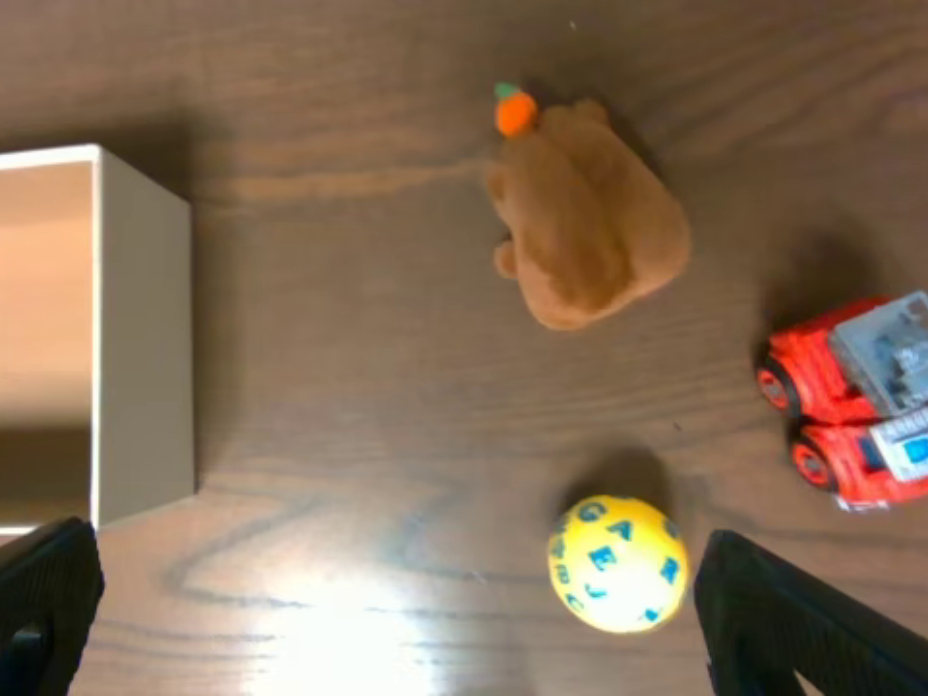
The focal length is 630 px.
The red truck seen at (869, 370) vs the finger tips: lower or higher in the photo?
higher
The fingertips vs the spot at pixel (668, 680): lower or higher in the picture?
higher
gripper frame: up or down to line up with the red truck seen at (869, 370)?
down
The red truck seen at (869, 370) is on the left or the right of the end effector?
right
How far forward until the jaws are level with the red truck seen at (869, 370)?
around 16.7 cm
